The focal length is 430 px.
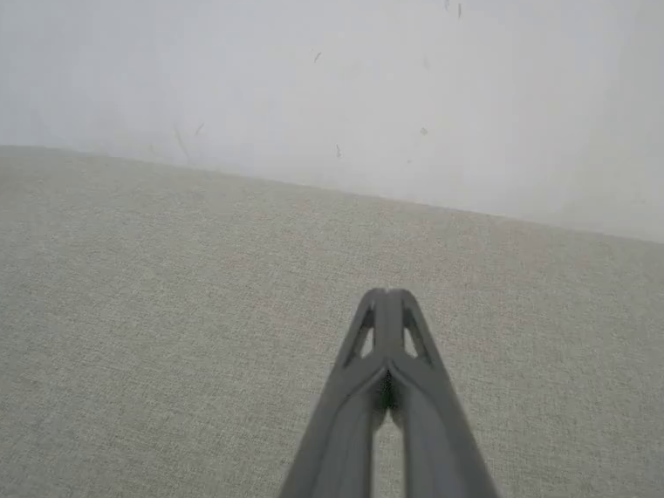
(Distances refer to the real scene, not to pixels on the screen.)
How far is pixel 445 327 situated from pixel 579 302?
5.03 inches

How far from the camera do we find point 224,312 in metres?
0.318

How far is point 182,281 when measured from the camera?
0.347 m

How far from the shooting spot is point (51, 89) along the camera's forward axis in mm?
748

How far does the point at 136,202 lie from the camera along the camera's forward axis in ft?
1.512

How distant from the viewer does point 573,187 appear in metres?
0.557

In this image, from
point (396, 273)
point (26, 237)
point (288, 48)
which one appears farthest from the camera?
point (288, 48)

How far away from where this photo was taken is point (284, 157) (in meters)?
0.680

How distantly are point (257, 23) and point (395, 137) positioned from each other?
9.18 inches

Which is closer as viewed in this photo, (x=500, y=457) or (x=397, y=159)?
(x=500, y=457)

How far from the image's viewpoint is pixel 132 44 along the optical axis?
0.654 metres

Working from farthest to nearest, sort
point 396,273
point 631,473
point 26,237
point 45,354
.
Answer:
point 26,237 > point 396,273 > point 45,354 > point 631,473

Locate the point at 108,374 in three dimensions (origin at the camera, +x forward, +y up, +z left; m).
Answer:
(0.280, -0.076, 0.135)

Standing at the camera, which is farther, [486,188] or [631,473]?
[486,188]

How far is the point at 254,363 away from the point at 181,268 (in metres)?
0.120

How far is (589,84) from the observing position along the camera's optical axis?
0.483 metres

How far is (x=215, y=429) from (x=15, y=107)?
802mm

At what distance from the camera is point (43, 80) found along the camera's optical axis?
29.23 inches

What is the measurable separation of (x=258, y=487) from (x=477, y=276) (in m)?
0.230

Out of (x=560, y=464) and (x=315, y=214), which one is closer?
(x=560, y=464)

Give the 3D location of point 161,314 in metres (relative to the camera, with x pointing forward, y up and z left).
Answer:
(0.318, -0.046, 0.117)

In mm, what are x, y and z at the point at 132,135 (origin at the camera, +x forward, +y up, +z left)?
(751, 186, 325)

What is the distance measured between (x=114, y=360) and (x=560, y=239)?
15.97 inches
